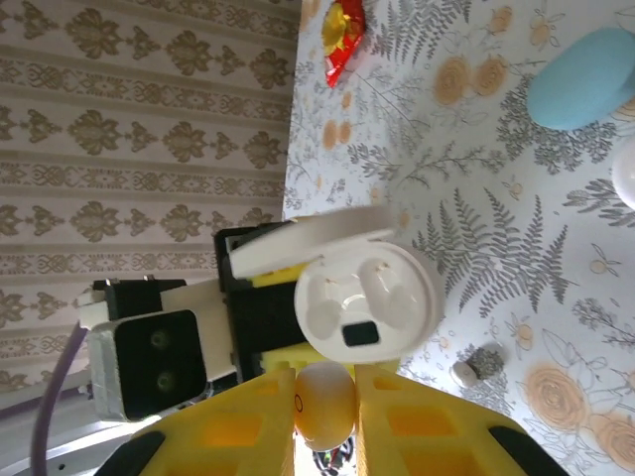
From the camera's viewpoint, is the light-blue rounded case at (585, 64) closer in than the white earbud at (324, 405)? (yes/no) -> No
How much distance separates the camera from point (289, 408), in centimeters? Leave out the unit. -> 7.1
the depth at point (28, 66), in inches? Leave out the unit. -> 21.3
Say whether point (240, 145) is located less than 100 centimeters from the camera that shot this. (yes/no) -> Yes
